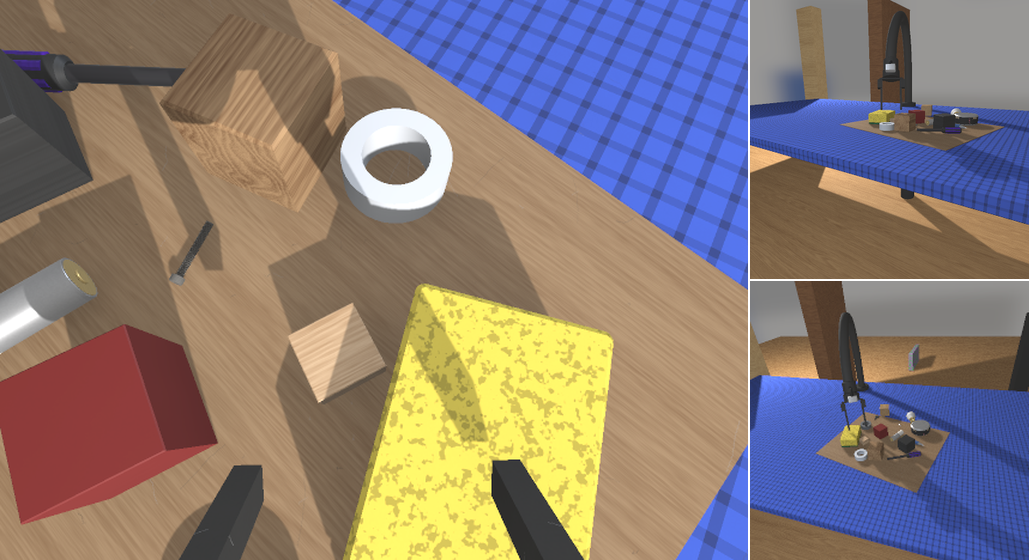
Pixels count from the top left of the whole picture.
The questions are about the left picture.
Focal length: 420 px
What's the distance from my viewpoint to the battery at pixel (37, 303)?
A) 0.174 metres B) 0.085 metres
A

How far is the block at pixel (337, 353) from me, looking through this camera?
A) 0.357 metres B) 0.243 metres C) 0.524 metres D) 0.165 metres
D

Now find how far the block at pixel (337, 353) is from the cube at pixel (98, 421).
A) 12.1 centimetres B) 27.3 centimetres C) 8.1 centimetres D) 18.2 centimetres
C

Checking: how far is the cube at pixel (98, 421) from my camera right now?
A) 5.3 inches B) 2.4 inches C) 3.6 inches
A

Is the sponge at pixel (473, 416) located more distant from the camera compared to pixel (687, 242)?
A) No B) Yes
A

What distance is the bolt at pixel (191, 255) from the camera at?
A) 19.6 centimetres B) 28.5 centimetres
A

